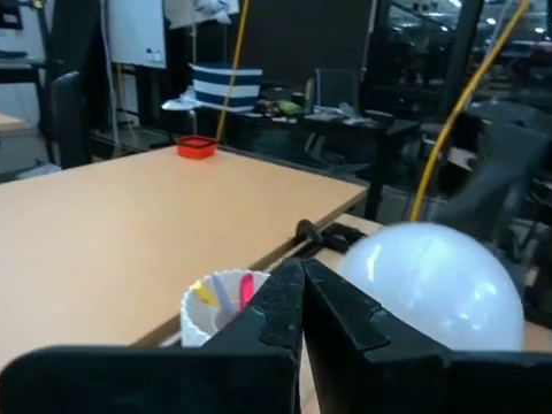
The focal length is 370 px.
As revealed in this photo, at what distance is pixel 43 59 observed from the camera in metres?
2.586

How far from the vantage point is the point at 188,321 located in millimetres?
328

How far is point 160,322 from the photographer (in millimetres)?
498

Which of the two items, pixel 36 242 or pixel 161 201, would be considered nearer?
pixel 36 242

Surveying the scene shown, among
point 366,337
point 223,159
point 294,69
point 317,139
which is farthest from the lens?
point 294,69

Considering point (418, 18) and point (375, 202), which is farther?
point (418, 18)

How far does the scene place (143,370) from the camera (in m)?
0.033

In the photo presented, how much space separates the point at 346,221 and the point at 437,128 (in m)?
0.345

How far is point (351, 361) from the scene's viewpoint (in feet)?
0.199

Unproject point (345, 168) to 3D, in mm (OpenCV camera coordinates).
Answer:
(481, -268, 2632)

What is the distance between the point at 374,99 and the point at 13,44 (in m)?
2.771

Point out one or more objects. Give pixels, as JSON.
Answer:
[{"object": "lightbulb", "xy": [429, 288]}]

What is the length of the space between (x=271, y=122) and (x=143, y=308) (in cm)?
168.5

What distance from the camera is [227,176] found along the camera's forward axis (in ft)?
3.550

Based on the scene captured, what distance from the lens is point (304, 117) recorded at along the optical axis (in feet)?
6.790

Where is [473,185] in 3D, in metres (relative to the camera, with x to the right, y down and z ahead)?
(0.090, -0.010, 0.175)

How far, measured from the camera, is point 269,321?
0.066m

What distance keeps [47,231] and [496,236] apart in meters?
0.766
